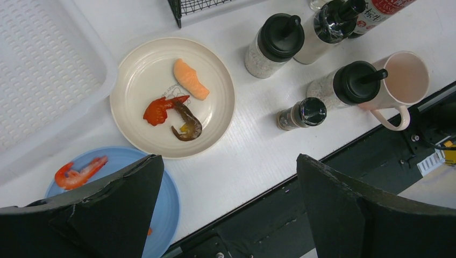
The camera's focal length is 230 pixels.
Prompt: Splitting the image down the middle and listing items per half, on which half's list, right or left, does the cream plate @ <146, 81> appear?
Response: left

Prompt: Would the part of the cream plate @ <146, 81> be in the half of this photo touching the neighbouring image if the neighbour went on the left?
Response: yes

